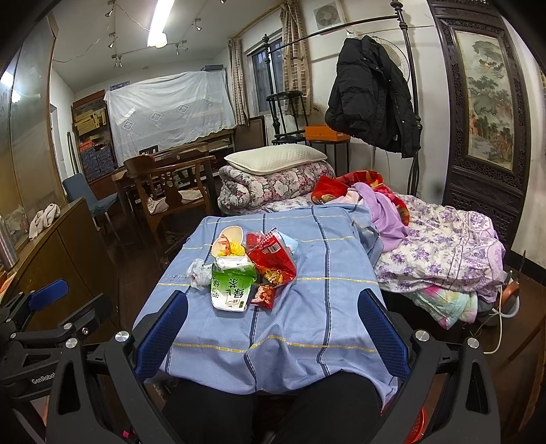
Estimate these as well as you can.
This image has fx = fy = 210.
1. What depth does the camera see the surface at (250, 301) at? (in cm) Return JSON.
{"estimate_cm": 36.8}
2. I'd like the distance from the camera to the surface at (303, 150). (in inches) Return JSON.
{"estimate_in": 58.1}
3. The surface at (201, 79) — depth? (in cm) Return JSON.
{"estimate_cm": 255.5}
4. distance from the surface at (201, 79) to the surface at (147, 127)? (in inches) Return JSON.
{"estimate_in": 45.6}
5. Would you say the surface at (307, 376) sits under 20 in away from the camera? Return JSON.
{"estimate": true}
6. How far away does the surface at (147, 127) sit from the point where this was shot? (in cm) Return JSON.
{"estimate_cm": 238.0}
